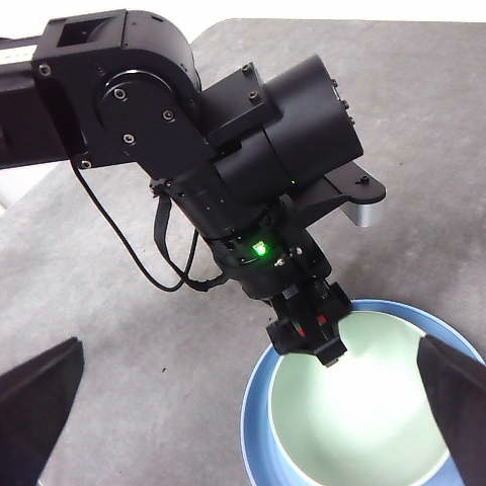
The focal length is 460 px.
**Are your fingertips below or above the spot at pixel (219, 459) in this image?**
Above.

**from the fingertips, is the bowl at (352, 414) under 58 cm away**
Yes.

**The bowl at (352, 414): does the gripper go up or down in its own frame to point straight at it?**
down

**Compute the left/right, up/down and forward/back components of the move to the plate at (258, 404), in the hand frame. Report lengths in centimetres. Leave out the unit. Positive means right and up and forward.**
[0.7, -20.1, 21.2]

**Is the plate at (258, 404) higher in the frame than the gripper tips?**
No.

